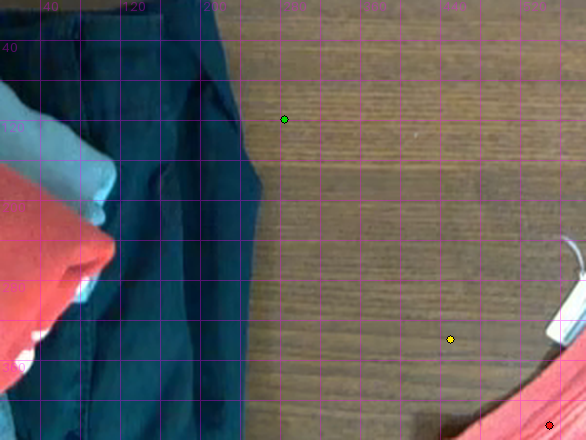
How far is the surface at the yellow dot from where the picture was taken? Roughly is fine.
about 25 centimeters

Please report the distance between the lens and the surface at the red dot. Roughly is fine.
about 24 centimeters

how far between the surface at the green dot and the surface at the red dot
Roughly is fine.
about 16 centimeters

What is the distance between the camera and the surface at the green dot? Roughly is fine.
about 27 centimeters

